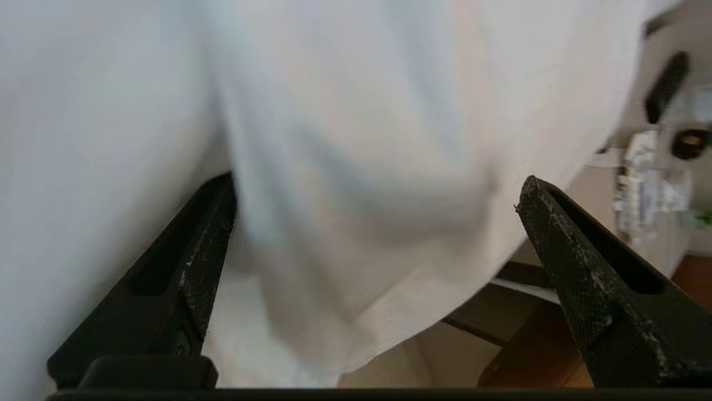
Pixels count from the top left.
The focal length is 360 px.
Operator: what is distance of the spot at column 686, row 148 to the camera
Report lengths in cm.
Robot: ~65.6 cm
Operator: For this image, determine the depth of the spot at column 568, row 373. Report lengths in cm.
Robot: ~63.3 cm
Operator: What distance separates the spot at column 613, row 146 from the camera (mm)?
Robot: ~525 mm
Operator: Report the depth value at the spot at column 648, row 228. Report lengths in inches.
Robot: ~22.4 in
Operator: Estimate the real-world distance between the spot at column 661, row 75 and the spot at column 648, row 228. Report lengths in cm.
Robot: ~26.7 cm
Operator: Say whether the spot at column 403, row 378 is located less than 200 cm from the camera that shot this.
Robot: yes
